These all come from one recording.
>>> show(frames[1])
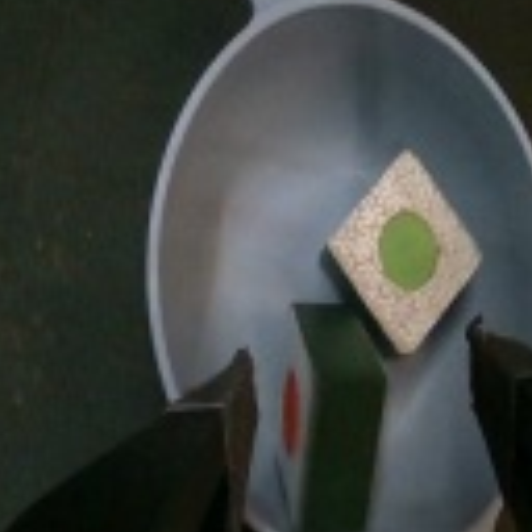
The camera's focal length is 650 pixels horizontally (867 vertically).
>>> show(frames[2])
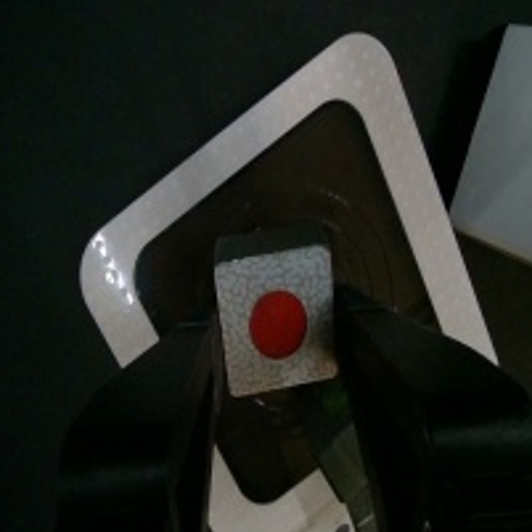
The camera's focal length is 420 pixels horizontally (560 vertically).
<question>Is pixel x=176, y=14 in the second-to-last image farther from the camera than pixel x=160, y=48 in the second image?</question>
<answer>yep</answer>
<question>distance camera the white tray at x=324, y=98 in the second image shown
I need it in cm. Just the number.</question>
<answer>19.0</answer>
